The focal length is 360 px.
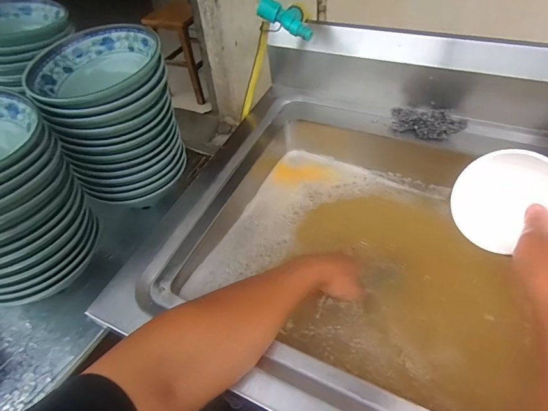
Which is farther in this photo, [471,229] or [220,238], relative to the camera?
[220,238]

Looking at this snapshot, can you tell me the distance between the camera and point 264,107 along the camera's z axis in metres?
0.695

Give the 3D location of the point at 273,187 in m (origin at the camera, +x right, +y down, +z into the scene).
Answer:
(-0.001, -0.033, 0.667)

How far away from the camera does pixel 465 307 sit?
499 mm

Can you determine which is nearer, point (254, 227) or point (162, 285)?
point (162, 285)

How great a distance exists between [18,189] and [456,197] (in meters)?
0.459

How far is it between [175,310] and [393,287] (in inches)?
12.86

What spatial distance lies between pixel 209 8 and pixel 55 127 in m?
1.148

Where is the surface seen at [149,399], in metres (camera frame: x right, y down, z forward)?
(-0.101, 0.157, 0.291)

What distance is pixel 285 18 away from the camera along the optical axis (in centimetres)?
51.5

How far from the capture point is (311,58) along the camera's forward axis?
0.806 m

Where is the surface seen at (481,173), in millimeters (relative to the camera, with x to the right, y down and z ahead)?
(229, -35, 395)

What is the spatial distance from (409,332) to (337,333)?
0.096 m

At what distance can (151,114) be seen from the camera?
482 millimetres

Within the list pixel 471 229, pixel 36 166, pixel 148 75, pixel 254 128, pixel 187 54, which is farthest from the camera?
pixel 187 54

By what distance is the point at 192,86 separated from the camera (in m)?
1.678

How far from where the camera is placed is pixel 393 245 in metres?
0.600

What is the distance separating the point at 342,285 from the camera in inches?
19.83

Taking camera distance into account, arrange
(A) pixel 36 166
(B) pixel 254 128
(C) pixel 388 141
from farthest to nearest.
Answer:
(C) pixel 388 141 > (B) pixel 254 128 > (A) pixel 36 166

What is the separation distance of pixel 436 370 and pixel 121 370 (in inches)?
14.69

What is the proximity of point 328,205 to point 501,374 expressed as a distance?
1.125 ft

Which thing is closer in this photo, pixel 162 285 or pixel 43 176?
pixel 43 176

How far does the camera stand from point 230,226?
601mm
